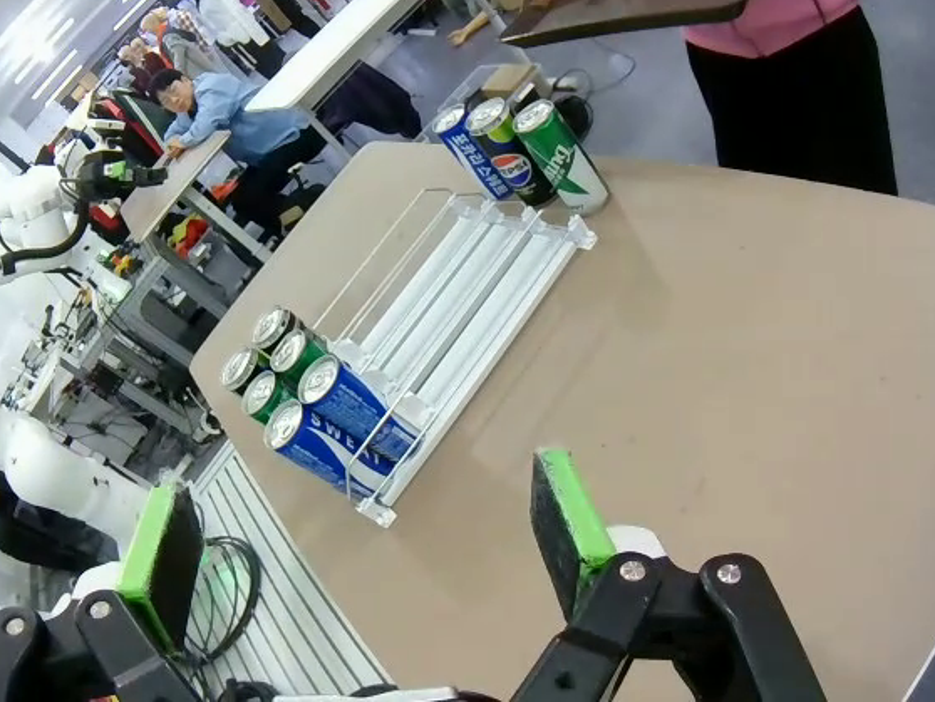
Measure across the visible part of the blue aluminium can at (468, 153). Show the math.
Physical size: about 13.6 cm
Edges: (444, 110), (494, 198)
Apparent size = sqrt((494 - 444)^2 + (198 - 110)^2) = 101 px
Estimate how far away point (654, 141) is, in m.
2.06
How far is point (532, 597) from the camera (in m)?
0.44
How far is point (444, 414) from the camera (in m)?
0.62
